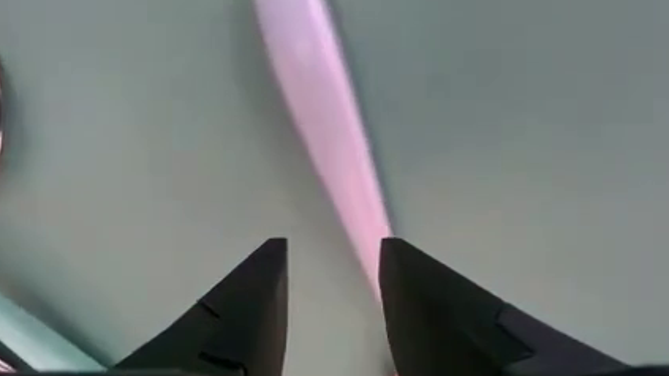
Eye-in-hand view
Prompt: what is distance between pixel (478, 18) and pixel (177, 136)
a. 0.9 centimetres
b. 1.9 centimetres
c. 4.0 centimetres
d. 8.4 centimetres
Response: d.

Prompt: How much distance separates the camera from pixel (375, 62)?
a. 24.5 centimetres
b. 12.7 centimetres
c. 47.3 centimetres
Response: b.

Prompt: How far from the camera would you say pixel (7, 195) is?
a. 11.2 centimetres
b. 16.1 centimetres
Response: b.

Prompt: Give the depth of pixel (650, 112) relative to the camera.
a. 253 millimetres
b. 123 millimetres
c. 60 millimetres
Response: b.

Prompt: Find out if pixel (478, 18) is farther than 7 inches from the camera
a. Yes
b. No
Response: b.

